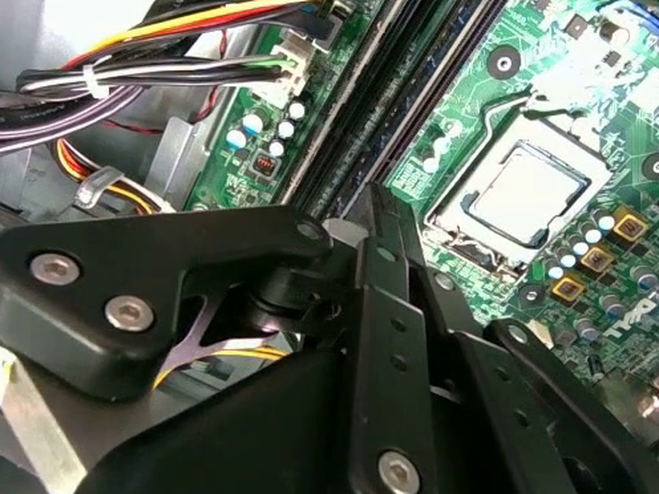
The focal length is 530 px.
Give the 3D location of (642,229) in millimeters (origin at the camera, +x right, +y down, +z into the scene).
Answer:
(127, -7, 210)

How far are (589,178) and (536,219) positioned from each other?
1.00 inches

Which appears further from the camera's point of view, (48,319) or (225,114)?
(225,114)

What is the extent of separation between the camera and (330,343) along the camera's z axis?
99 millimetres

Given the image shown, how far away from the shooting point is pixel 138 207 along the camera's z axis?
0.710ft

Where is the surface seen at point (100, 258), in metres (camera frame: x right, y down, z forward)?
(-0.035, 0.002, 0.082)

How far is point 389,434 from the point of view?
6.9 centimetres

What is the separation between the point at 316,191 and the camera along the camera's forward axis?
0.716 feet

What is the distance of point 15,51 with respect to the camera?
9.00 inches

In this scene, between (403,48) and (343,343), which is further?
(403,48)

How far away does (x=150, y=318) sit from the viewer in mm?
76

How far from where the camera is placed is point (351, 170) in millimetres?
211

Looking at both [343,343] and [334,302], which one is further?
[334,302]

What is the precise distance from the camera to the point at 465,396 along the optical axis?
93 mm

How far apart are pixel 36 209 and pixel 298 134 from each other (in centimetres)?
10.4

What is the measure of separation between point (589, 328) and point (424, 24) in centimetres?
15.4

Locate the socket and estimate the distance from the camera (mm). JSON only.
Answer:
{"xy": [524, 197], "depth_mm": 210}

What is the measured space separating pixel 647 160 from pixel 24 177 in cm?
23.4
